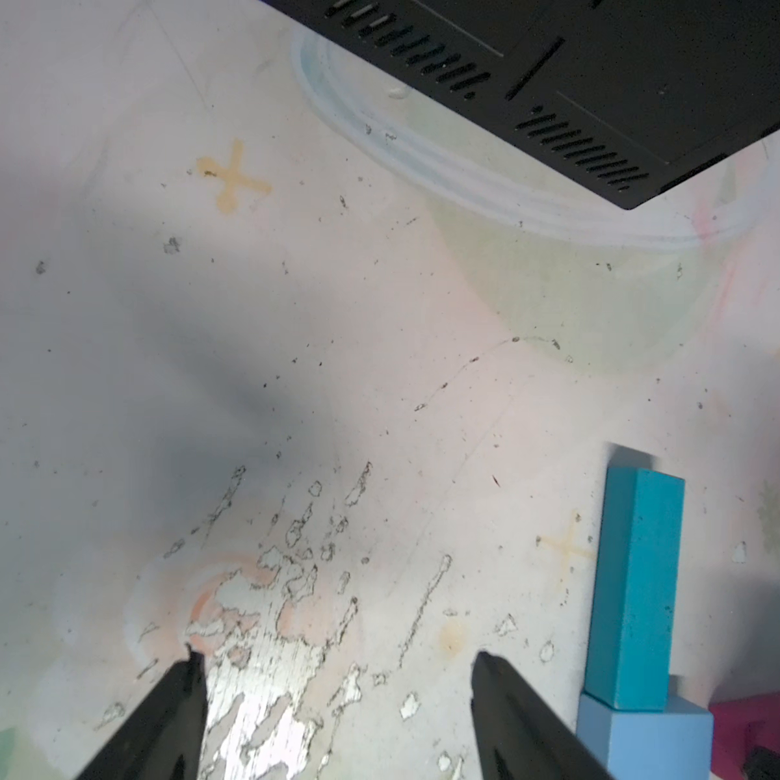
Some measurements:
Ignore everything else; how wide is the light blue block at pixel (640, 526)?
32 mm
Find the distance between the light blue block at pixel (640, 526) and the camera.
176 mm
